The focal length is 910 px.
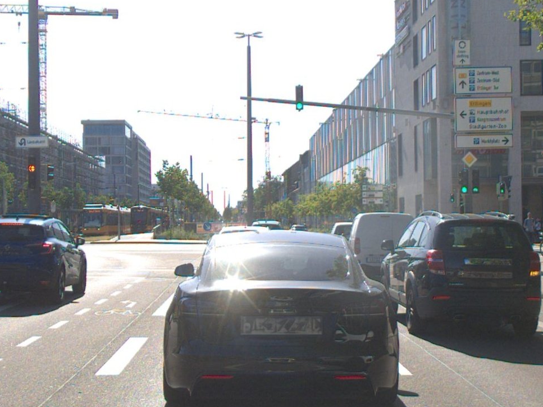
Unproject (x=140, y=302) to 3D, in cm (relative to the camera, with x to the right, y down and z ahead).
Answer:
(-252, 182, 1746)

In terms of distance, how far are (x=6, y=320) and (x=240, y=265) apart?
27.5ft

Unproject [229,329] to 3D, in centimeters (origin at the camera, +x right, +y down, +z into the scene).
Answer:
(-31, 89, 673)

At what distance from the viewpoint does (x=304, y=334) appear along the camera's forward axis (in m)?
6.80

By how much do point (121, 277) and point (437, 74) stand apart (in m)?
46.8

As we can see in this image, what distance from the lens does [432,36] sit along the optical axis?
69.3 m

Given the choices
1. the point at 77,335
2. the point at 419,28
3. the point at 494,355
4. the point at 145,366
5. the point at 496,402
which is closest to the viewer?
the point at 496,402

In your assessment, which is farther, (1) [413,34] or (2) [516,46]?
(1) [413,34]

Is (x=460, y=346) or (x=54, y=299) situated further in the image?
(x=54, y=299)

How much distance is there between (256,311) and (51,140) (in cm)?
2616

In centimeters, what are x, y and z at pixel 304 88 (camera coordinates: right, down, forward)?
(117, -386, 3202)

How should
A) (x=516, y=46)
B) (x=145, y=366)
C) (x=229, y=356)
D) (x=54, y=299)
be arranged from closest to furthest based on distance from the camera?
(x=229, y=356) < (x=145, y=366) < (x=54, y=299) < (x=516, y=46)

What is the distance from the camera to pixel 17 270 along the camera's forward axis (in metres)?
16.3

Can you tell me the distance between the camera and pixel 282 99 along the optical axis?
106 ft

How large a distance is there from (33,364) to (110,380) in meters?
1.40

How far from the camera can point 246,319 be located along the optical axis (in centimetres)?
671

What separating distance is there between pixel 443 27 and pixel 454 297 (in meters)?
57.6

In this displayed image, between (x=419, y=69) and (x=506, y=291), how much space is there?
208 ft

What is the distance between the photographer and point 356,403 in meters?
7.24

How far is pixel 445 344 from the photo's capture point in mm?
11889

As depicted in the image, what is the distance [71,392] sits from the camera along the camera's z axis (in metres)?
8.28

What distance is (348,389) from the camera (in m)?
6.63
